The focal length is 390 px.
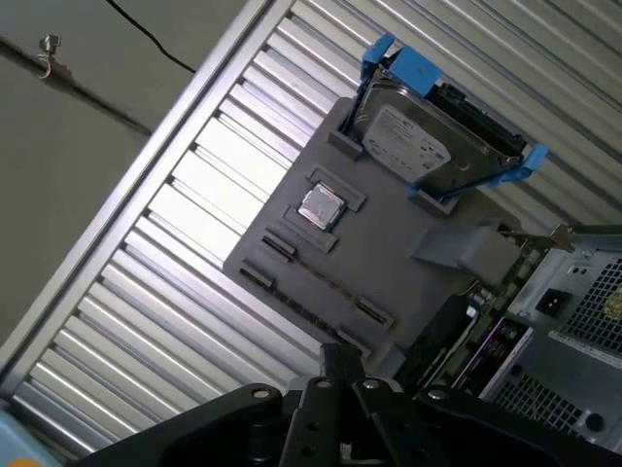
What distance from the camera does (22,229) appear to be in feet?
3.733

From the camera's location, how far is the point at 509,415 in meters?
0.094

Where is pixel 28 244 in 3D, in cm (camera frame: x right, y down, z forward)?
(-84.7, 2.2, 113.7)

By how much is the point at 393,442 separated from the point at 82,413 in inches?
15.83

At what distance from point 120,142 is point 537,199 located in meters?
1.122

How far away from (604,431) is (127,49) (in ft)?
4.425

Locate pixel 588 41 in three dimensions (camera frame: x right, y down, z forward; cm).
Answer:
(27.4, -19.4, 37.7)

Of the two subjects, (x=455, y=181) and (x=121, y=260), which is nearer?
(x=455, y=181)

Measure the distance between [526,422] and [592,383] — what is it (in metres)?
0.203

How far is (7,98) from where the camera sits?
113.0cm

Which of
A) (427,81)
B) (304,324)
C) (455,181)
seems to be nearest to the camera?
(427,81)

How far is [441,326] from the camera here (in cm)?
31.6

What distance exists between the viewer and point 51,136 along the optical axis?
1.133m

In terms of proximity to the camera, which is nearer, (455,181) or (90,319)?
(455,181)

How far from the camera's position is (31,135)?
3.720 feet

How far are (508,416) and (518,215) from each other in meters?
0.331

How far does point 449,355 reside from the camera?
298 mm

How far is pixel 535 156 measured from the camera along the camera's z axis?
21.1 centimetres

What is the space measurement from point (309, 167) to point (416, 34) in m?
0.170

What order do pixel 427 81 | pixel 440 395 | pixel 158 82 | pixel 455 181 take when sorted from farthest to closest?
pixel 158 82
pixel 455 181
pixel 427 81
pixel 440 395

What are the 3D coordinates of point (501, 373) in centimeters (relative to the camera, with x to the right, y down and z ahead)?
(16.0, 11.4, 31.9)

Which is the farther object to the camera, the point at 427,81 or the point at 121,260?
the point at 121,260

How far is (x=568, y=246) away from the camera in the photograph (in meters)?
0.252
